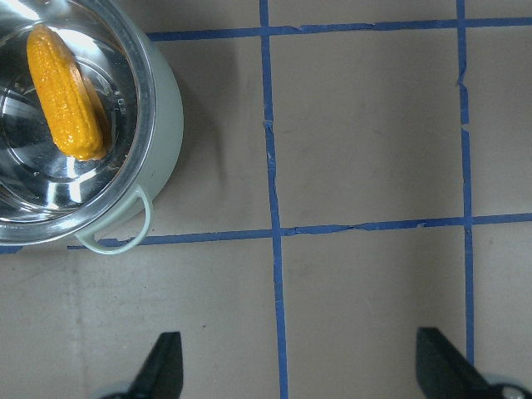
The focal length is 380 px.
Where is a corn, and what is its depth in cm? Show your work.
Location: (66, 96)
Endpoints: (42, 24), (91, 160)
Apparent span = √((91 - 42)² + (160 - 24)²) = 145 px
Actual span ≈ 13.8 cm
Distance from the camera = focal length · actual span / apparent span = 380 · 13.8 / 145 = 36.2 cm
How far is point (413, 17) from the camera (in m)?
0.452
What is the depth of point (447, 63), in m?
0.457
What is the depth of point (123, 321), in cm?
46.1
